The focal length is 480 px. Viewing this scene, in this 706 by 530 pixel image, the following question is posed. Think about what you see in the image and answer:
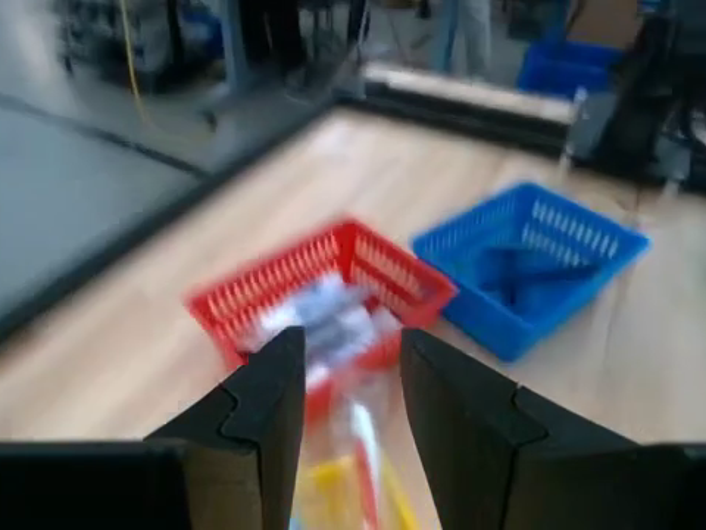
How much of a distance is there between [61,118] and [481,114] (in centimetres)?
260.0

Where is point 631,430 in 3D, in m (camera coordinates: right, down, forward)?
(0.175, 0.105, 0.314)

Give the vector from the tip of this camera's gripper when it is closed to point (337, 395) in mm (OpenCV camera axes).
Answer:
(-11, 65, 200)

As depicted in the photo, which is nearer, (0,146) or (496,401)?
(496,401)

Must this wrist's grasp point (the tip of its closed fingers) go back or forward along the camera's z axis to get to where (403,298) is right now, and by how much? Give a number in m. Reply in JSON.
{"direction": "forward", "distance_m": 0.248}

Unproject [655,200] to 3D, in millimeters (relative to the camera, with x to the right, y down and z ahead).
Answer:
(311, -66, 518)

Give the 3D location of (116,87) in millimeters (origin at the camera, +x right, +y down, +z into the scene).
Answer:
(-1441, -1082, 2783)

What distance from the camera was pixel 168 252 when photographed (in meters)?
0.421

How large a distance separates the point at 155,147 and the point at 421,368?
2461 mm

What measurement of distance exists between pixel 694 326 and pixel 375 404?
0.261 meters

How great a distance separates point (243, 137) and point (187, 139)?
28.3 centimetres

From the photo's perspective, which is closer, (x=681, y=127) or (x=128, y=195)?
(x=681, y=127)

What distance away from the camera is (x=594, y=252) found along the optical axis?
0.402 meters

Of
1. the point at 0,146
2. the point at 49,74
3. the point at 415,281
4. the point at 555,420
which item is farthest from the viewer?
the point at 49,74

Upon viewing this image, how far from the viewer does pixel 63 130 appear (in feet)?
7.736

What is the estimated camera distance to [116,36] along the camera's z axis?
2557 millimetres

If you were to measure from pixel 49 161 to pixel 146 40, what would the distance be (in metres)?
0.890

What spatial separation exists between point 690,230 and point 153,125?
98.33 inches

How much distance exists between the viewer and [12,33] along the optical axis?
3.458 meters

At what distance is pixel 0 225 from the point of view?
1.751m

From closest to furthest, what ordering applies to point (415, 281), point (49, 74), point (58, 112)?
point (415, 281) < point (58, 112) < point (49, 74)

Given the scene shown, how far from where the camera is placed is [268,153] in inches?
22.06

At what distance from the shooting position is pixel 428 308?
0.311 m

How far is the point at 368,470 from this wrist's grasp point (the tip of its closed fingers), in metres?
0.133

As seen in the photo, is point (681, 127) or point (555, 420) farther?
point (681, 127)

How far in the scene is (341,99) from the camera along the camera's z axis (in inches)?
26.20

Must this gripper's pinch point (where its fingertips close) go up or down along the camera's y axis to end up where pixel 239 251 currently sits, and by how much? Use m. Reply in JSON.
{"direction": "up", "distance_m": 0.033}
